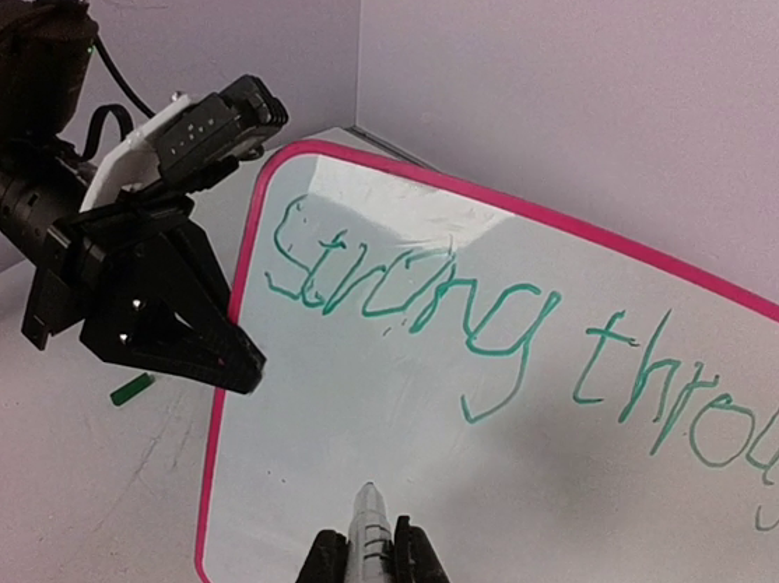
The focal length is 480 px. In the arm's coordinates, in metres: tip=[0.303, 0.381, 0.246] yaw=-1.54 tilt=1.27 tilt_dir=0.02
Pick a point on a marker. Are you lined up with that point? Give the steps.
Marker: at (362, 545)
Going straight down, the gripper lands at: (378, 549)
Offset right in the picture: about -0.004 m
Offset up in the picture: about -0.002 m
Picture right, in the arm's axes = (cos(yaw), sin(yaw)) = (cos(-1.54), sin(-1.54)) = (0.031, -1.000)
Picture up, in the arm's axes = (-sin(yaw), cos(yaw)) = (1.000, 0.031)
Move = offset right * picture right + offset up * picture up = -0.004 * (0.031, -1.000) + (-0.002) * (1.000, 0.031) = (-0.002, 0.004) m
Target = tip + move = (0.303, 0.381) + (-0.002, 0.004) = (0.301, 0.385) m
Distance to move = sqrt((-0.002)^2 + 0.004^2) = 0.004 m
Lined up (within 0.02 m)? 0.004 < 0.02, so yes
